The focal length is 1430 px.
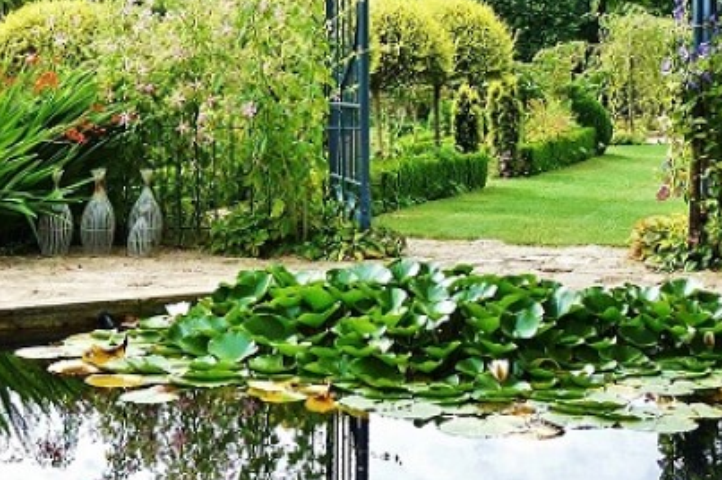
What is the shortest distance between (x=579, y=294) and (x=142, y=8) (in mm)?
3740

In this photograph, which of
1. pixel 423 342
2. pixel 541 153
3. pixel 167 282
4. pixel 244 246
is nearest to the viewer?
pixel 423 342

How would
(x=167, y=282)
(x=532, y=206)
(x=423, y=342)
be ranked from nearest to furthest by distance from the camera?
(x=423, y=342), (x=167, y=282), (x=532, y=206)

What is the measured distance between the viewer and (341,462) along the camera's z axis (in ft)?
12.0

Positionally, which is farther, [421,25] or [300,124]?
[421,25]

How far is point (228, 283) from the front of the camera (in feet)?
16.6

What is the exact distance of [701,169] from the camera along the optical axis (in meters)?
6.93

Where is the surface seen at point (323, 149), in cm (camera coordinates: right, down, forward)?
(-20, -49, 765)

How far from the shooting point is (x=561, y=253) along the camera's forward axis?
24.9 ft

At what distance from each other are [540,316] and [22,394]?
1.62m

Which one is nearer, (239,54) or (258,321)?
(258,321)

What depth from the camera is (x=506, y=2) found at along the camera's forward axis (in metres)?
20.8

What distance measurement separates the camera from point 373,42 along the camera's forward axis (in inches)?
440

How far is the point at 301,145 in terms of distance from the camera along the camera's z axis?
7.19 metres

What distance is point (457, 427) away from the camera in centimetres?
387

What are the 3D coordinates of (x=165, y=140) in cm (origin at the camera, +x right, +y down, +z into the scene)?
(-105, -53, 765)

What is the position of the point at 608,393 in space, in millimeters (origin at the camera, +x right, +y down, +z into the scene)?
(725, 449, 4210)

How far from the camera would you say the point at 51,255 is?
7.28 metres

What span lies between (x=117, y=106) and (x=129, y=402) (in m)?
3.46

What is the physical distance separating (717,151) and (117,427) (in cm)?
380

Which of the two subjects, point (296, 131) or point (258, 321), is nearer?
point (258, 321)

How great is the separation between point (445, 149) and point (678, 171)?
4.49 m

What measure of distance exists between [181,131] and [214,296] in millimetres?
2589
